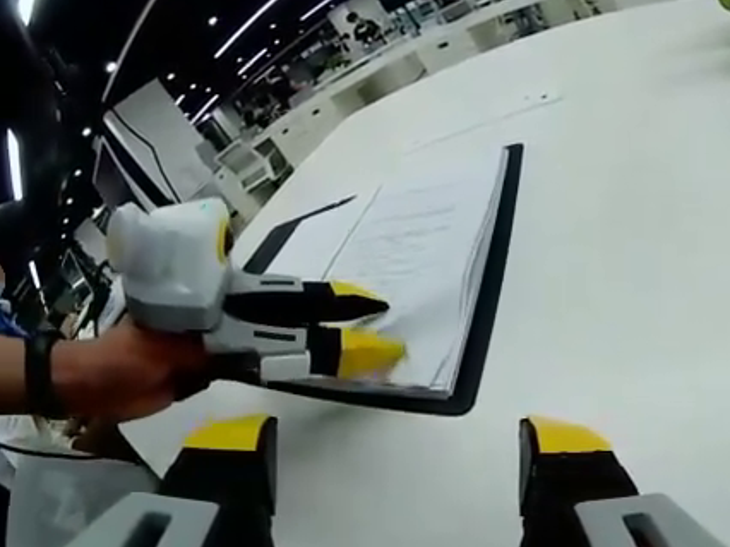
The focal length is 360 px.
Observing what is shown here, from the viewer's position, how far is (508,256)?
26.7 centimetres

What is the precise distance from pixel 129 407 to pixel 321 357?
0.483 feet

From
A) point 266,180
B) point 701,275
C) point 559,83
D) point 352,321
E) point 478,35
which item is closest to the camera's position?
point 701,275

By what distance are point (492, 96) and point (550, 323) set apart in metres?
0.50

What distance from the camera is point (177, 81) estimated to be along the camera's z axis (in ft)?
14.80

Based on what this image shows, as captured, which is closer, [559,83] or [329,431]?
[329,431]

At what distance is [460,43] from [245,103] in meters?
3.88

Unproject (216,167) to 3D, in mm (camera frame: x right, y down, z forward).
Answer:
(-1618, -1135, 3579)

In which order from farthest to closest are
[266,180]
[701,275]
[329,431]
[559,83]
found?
[266,180] → [559,83] → [329,431] → [701,275]

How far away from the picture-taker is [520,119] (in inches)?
16.83

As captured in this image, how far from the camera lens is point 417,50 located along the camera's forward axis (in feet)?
6.86

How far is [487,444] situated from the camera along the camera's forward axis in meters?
0.17

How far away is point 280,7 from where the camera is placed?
177.12 inches

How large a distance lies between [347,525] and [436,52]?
8.210ft

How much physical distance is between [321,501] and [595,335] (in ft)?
0.65

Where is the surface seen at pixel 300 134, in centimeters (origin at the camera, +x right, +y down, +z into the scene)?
(-54.0, -113.4, 279.6)

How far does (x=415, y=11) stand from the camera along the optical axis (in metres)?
4.41

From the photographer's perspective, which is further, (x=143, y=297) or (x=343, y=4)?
(x=343, y=4)

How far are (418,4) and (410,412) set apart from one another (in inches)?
231.49

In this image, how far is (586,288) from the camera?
200 millimetres

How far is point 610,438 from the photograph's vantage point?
0.431 feet

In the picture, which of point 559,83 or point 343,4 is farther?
point 343,4

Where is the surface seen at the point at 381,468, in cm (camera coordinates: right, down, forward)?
(0.8, 12.0, 20.0)
